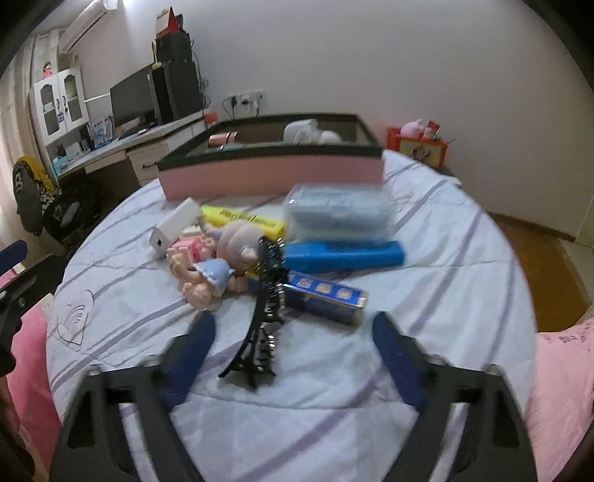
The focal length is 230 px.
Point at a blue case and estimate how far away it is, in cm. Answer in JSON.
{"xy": [345, 254], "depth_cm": 15.9}
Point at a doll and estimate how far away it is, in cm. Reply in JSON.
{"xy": [219, 260], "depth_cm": 15.5}
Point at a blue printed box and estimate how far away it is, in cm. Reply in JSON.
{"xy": [327, 297], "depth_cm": 13.0}
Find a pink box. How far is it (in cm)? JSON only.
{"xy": [275, 172], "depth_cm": 23.9}
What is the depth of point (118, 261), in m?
0.191
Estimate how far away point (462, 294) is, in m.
0.133
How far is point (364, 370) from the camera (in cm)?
10.9
